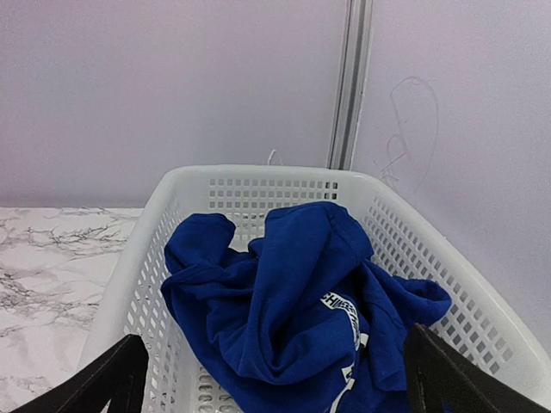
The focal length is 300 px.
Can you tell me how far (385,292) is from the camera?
0.654 ft

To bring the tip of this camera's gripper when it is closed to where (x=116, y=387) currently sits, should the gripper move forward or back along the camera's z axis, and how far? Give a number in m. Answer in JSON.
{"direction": "back", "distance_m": 0.018}

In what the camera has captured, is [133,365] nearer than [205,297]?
Yes

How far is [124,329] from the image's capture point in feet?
0.463

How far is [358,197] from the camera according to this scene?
373mm

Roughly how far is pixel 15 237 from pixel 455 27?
630 millimetres

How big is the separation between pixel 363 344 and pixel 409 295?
0.057m

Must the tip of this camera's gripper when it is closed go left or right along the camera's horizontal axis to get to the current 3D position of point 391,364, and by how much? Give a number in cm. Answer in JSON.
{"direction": "right", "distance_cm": 7.4}

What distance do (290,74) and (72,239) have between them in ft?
1.336

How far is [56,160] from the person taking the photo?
0.421m

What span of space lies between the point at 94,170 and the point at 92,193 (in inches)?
1.67

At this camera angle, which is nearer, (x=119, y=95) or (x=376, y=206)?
(x=376, y=206)

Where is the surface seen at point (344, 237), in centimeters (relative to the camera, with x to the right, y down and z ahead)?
(5.4, 2.4, 20.6)

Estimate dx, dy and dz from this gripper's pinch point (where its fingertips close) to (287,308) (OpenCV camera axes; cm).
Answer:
(0.9, 0.5, 6.2)

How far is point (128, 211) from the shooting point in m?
0.452

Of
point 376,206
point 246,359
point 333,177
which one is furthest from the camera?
point 333,177

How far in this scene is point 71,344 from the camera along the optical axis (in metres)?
0.215

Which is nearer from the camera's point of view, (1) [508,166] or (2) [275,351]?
(2) [275,351]

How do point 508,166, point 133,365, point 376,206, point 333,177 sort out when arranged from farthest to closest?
point 333,177, point 376,206, point 508,166, point 133,365

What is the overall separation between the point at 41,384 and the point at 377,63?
540mm

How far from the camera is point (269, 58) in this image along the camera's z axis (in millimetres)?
408

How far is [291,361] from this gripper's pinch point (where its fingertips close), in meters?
0.054

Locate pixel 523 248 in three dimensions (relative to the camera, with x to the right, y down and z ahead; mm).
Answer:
(186, 32, 160)

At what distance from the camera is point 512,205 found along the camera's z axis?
172mm

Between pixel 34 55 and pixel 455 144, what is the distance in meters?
0.598

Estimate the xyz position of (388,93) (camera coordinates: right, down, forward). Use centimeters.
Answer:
(16.0, -14.8, 35.5)

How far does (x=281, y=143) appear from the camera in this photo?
471mm
